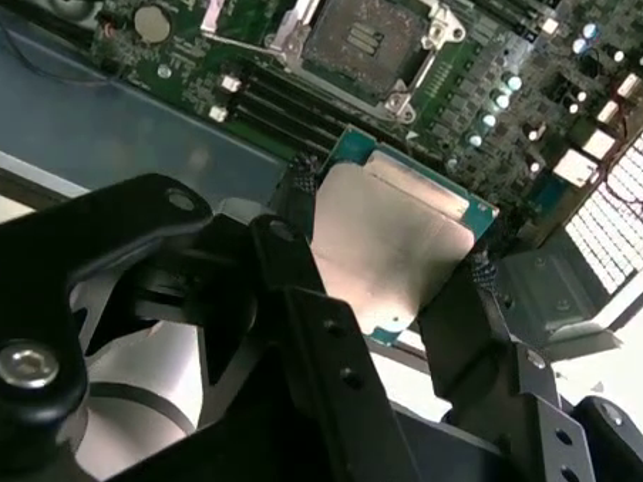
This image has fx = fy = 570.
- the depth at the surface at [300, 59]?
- 34.5 centimeters
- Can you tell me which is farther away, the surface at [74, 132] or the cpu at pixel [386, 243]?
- the surface at [74, 132]
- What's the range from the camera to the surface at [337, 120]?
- 36.3 centimeters
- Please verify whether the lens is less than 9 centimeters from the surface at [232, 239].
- no
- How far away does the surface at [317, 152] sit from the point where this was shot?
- 37.3 centimeters
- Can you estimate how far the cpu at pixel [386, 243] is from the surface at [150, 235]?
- 6.8 centimeters
